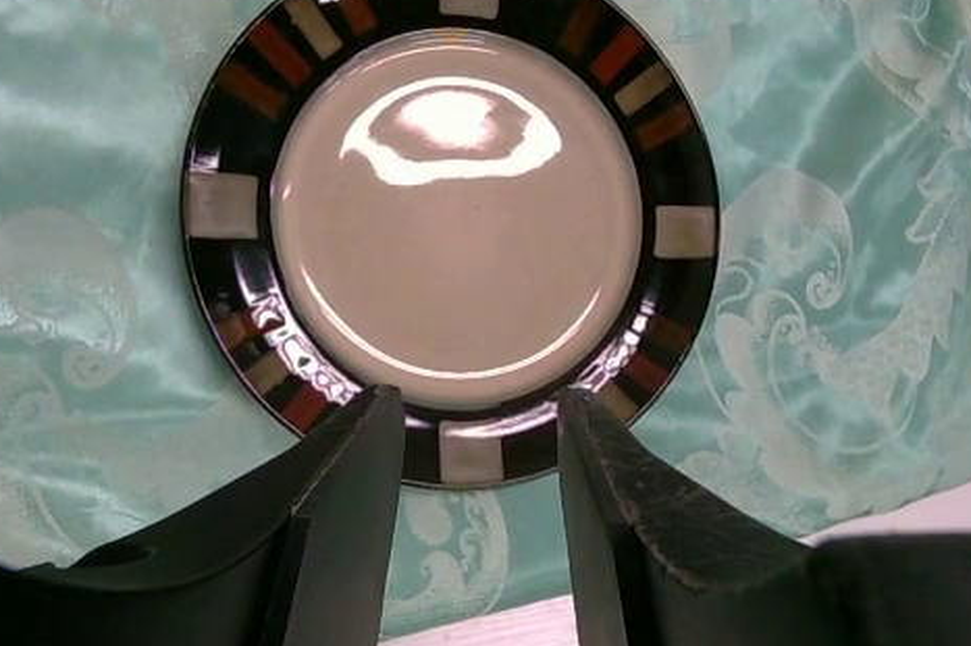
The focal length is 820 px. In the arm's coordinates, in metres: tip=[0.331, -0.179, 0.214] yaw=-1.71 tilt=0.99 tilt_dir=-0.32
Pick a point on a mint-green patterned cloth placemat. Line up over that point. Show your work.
Mint-green patterned cloth placemat: pixel (3, 115)
Where the gripper would land: (370, 385)
Gap right in the picture ≈ -0.140 m
Gap up in the picture ≈ 0.103 m
Picture right, in the arm's axes = (cos(yaw), sin(yaw)) = (cos(-1.71), sin(-1.71)) = (-0.139, -0.990)
Picture up, in the arm's axes = (-sin(yaw), cos(yaw)) = (0.990, -0.139)
Move = gap right * picture right + gap up * picture up = -0.140 * (-0.139, -0.990) + 0.103 * (0.990, -0.139) = (0.121, 0.124) m
New position = tip + move = (0.331, -0.179) + (0.121, 0.124) = (0.452, -0.055) m
Distance to move = sqrt(0.121^2 + 0.124^2) = 0.173 m
Lined up before moving (within 0.02 m)? 0.173 >= 0.02, so no
